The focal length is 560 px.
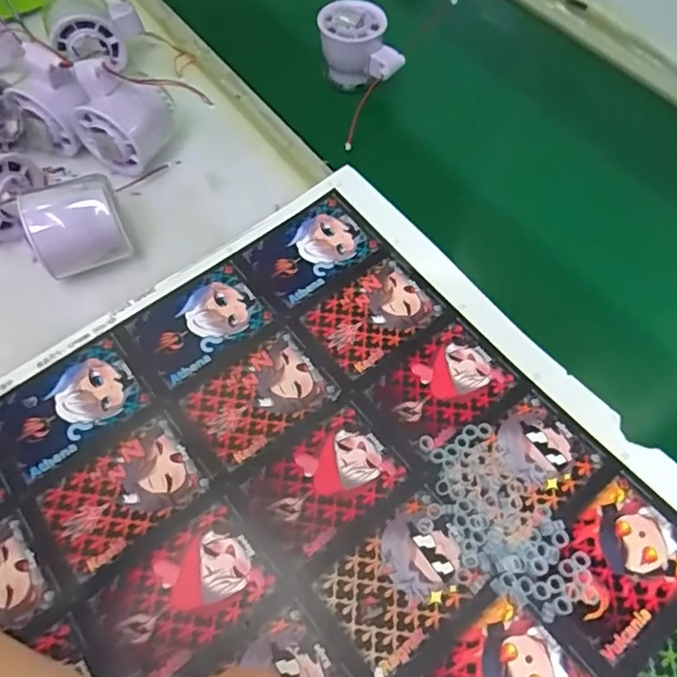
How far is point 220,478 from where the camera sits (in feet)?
1.07

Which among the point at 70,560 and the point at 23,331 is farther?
the point at 23,331

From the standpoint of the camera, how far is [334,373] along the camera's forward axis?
1.174 feet

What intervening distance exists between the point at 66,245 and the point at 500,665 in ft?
1.15

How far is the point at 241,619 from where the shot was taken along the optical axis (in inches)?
11.46

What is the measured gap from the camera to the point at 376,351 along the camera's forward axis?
0.36 m

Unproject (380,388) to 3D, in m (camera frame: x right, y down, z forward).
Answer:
(0.026, 0.031, 0.352)

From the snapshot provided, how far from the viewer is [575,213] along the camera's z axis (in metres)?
0.64

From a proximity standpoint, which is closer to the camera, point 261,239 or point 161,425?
point 161,425

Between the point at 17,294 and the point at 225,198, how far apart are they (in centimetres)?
16.0

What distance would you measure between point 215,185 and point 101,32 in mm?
170

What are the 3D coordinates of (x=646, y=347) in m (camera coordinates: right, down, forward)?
(0.372, 0.010, 0.667)

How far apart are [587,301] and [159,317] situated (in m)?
0.52

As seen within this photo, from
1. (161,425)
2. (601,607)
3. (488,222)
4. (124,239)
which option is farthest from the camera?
(488,222)

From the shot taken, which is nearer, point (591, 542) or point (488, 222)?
point (591, 542)

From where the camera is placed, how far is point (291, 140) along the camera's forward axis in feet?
1.50

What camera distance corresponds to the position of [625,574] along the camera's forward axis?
0.969 feet

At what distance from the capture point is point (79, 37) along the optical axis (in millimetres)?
461

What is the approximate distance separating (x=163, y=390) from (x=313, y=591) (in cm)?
14.9

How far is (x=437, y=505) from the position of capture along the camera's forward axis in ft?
1.03

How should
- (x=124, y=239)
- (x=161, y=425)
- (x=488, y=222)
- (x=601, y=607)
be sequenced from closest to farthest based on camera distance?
(x=601, y=607) → (x=161, y=425) → (x=124, y=239) → (x=488, y=222)

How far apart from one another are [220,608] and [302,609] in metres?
0.04

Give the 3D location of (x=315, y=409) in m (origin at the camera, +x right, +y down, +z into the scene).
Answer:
(-0.014, 0.044, 0.348)
